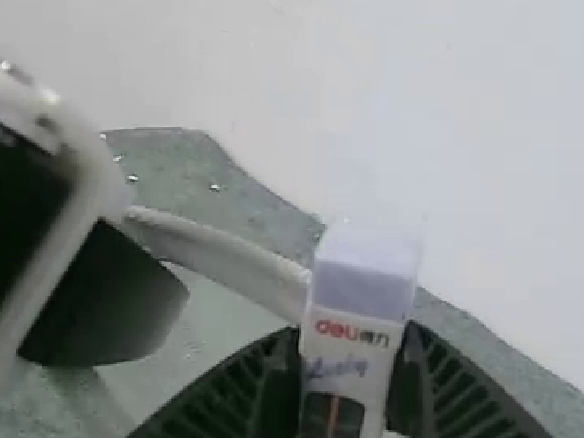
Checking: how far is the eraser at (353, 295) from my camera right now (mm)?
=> 119 mm
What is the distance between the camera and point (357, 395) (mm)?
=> 125 mm
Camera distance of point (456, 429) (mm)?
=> 96 mm
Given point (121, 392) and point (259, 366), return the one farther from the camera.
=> point (121, 392)
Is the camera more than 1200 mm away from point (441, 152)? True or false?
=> false
